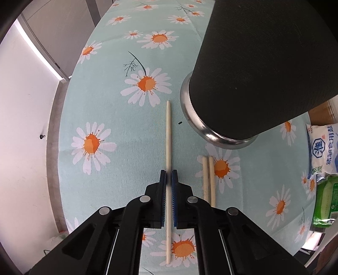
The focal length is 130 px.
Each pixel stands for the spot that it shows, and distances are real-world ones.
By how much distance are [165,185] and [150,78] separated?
0.416 feet

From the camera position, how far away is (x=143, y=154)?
0.430ft

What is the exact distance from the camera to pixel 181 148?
13.5 cm

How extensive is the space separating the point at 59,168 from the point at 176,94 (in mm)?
176

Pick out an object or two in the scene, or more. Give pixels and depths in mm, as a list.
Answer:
- chopstick (168, 135): 137 mm

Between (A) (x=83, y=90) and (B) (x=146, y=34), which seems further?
(B) (x=146, y=34)

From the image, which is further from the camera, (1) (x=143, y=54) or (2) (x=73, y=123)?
(1) (x=143, y=54)

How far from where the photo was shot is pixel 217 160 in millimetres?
134

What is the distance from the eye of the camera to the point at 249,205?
125 millimetres

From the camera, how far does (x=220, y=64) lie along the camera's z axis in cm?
6.6

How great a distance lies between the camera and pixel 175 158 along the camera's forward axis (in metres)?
0.132

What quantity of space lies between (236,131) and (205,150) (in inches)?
1.56

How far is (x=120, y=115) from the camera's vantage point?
0.453 feet

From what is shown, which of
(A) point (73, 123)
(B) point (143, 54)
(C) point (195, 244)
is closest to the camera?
(C) point (195, 244)

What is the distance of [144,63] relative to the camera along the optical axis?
0.155 m

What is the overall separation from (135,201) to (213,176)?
87mm

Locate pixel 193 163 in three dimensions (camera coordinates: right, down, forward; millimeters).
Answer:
(25, 22, 132)

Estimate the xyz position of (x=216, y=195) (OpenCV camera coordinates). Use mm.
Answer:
(50, 58, 126)
